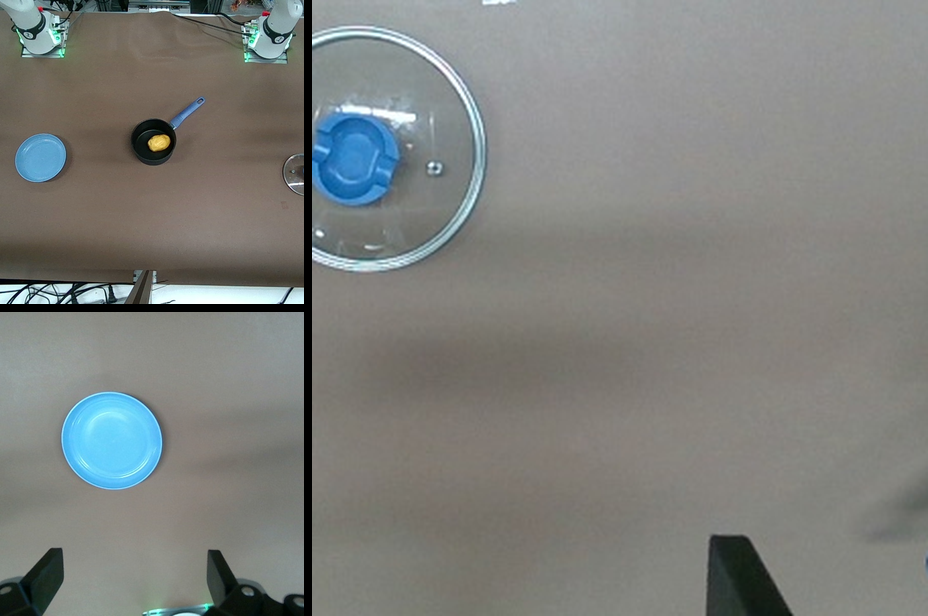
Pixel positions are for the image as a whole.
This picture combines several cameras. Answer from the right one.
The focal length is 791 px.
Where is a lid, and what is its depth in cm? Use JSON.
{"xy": [361, 149], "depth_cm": 53.2}
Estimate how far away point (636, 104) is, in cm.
55.7
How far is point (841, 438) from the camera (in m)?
0.628
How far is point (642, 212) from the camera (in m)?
0.576
